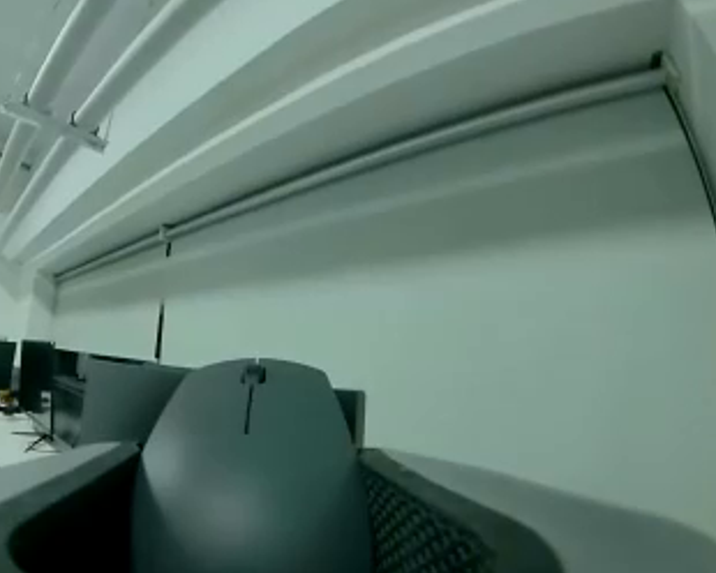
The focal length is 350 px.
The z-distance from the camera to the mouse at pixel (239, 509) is 0.075 metres.
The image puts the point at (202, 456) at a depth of 0.083 metres.
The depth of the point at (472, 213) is 0.786 metres.
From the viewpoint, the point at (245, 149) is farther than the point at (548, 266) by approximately 0.189 metres.
